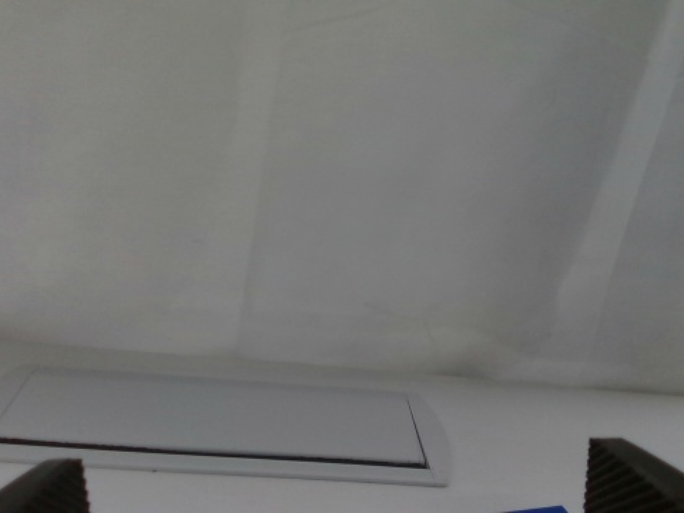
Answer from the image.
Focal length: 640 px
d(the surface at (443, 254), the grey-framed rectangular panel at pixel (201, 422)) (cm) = 23.8
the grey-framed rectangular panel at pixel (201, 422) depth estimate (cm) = 46.4
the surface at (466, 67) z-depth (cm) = 48.6
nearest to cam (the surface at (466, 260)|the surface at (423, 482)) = surface at (423, 482)
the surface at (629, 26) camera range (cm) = 48.2
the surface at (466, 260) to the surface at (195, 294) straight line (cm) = 23.3
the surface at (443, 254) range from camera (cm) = 54.8
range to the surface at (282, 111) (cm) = 48.9
